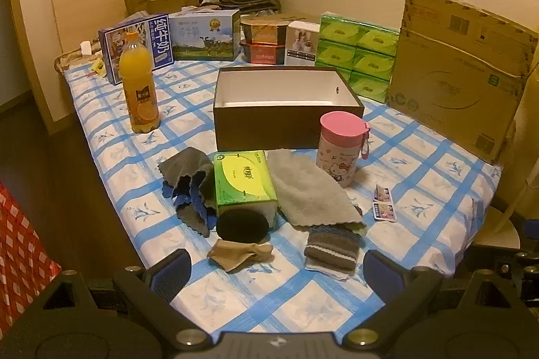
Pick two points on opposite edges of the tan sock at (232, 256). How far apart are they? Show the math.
True size ≈ 10.1 cm
Edge pixels: (207, 254), (268, 259)
Size in pixels = √((268 − 207)² + (259 − 254)²) = 61 px
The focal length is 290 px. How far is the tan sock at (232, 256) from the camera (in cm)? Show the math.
Depth = focal length × true size / size in pixels = 290 × 10.1 / 61 = 48.0 cm
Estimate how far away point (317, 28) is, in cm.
93.3
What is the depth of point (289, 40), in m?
0.978
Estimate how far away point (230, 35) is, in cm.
106.1
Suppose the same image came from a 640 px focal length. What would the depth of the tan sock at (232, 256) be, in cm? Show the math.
Depth = focal length × true size / size in pixels = 640 × 10.1 / 61 = 106.0 cm
